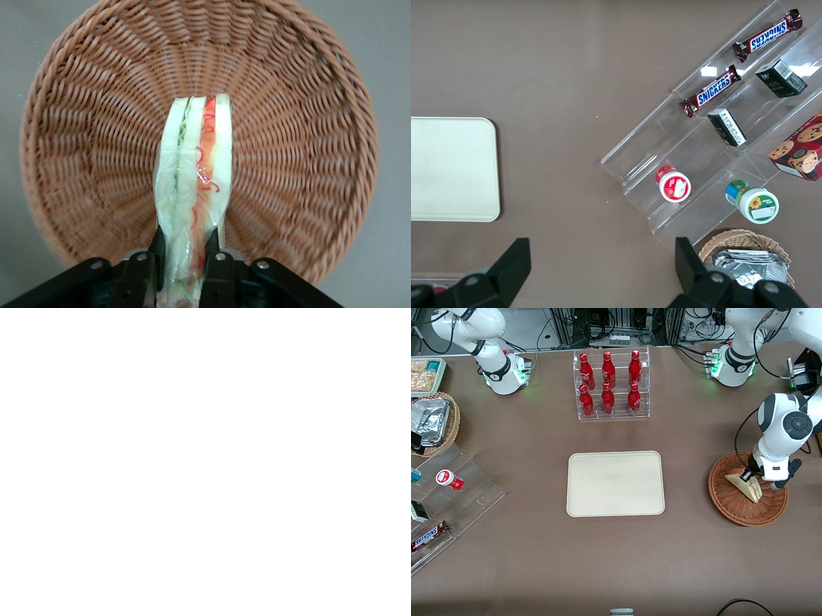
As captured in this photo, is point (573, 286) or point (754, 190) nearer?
point (754, 190)

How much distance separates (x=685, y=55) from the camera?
0.571m

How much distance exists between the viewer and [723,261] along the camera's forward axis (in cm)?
59.3

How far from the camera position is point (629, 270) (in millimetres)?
651

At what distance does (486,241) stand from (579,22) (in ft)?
1.887

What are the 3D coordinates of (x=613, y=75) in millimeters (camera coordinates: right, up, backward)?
(-17, 175, -580)

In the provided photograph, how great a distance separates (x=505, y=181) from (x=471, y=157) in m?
0.096

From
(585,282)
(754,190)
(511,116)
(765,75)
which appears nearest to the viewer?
(754,190)

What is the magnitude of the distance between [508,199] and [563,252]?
0.190m

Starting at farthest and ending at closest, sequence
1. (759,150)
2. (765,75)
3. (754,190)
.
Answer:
(759,150) > (765,75) > (754,190)

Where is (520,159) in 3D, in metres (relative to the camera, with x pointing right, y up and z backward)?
(-0.241, -0.016, -0.614)

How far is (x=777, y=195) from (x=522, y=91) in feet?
2.128

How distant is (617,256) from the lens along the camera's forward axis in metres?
0.646

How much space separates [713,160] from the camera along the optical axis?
1.973ft

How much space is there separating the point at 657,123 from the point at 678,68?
13.1 cm

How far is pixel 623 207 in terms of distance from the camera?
0.623 metres

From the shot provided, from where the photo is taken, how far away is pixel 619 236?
0.636 meters

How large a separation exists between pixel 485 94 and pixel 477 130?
86 mm

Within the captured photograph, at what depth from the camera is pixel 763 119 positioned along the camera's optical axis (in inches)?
22.73

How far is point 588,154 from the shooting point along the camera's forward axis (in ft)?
1.997

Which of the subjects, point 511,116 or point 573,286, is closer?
point 511,116

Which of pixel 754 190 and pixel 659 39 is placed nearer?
pixel 754 190

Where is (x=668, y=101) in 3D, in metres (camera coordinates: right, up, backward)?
(0.108, 0.116, -0.577)
